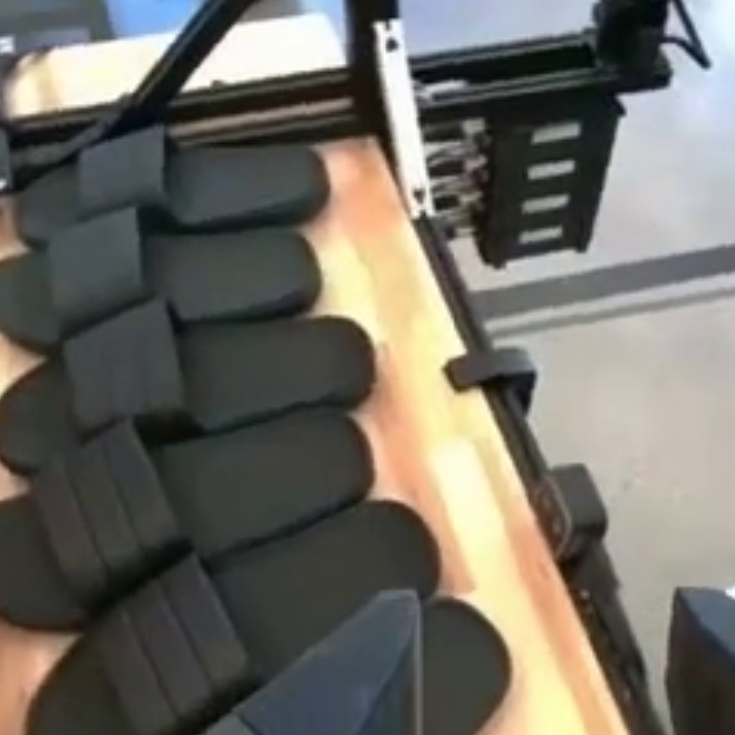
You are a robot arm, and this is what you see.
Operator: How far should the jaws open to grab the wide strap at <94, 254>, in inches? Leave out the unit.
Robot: 2.7
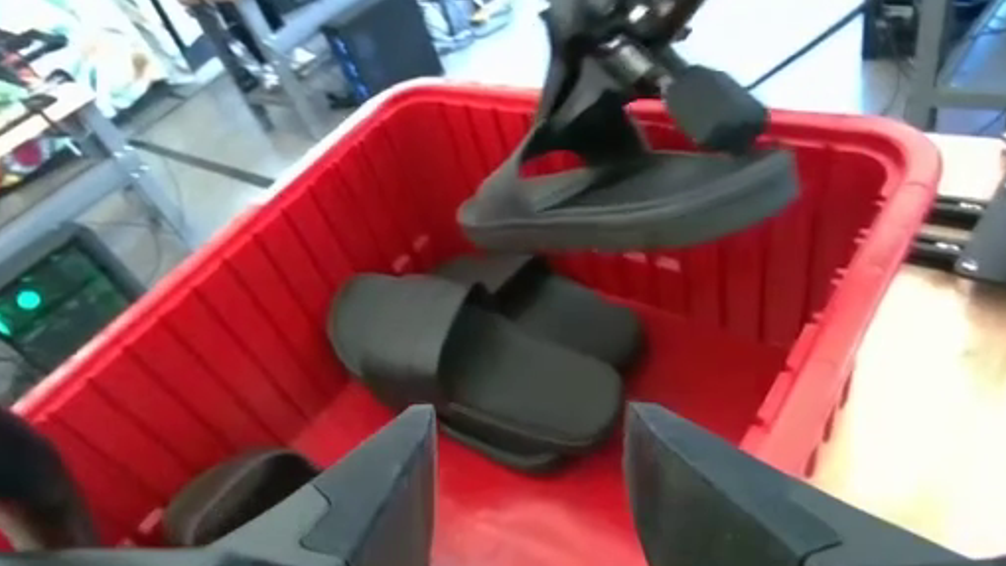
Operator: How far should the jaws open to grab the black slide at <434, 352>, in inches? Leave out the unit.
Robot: 3.8
